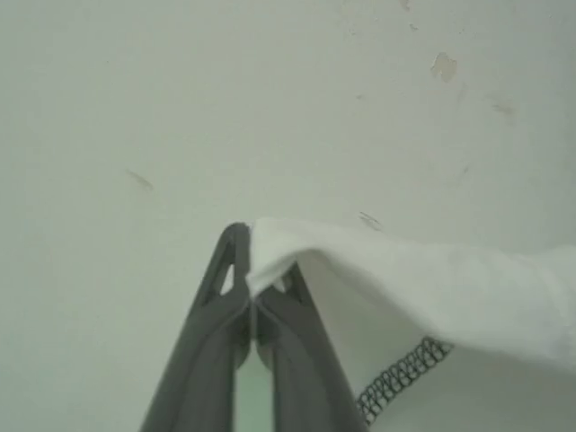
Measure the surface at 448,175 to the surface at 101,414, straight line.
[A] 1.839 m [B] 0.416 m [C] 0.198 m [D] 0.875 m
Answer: C
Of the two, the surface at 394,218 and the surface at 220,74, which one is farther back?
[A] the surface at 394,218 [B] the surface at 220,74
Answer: A
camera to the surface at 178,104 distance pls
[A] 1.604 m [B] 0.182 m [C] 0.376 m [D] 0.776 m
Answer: B
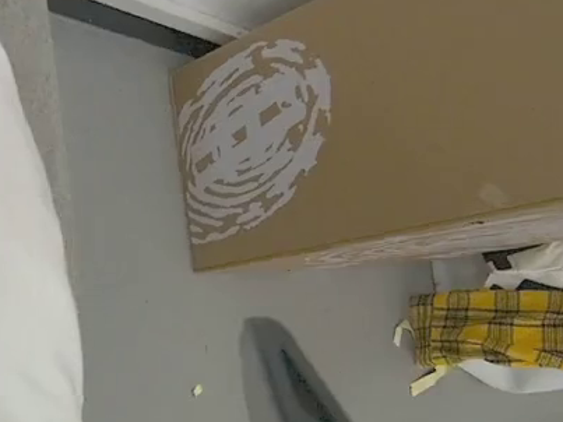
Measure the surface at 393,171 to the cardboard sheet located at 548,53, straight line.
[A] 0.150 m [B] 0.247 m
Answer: A
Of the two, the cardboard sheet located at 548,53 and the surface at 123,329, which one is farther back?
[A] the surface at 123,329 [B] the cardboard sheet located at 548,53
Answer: A
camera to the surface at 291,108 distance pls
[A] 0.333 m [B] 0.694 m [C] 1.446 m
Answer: B
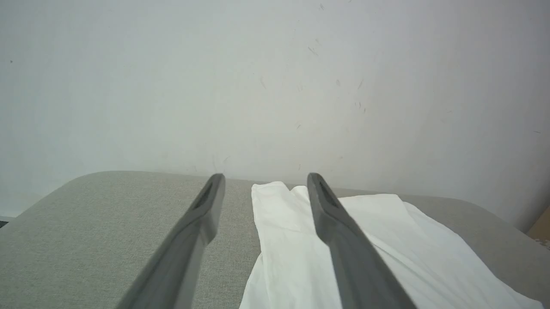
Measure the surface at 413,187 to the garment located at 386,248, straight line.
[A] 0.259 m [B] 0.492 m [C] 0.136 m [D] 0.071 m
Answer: B
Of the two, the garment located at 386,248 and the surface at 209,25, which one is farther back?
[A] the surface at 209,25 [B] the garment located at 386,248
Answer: A
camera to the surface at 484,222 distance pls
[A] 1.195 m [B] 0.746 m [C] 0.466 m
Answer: C
